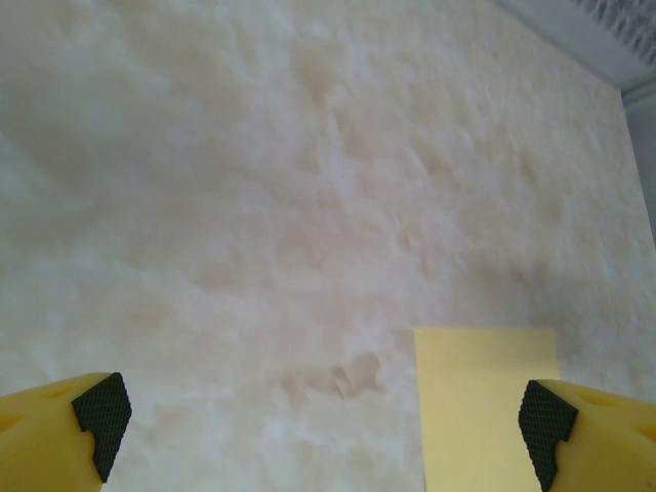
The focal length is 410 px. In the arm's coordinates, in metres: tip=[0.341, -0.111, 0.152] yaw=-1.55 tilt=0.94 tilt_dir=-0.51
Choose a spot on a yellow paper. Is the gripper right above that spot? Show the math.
Yellow paper: at (475, 371)
Spot straight below the gripper: (169, 385)
Gap right in the image ≈ 0.240 m
Gap up in the image ≈ 0.011 m
Image right, in the arm's axes = (cos(yaw), sin(yaw)) = (cos(-1.55), sin(-1.55)) = (0.021, -1.000)
Image up, in the arm's axes = (-sin(yaw), cos(yaw)) = (1.000, 0.021)
Move = gap right * image right + gap up * image up = 0.240 * (0.021, -1.000) + 0.011 * (1.000, 0.021) = (0.016, -0.240) m
Target = tip + move = (0.341, -0.111) + (0.016, -0.240) = (0.357, -0.351) m
Length of the move = sqrt(0.016^2 + (-0.240)^2) = 0.241 m
Lined up (within 0.02 m)? 0.241 >= 0.02, so no
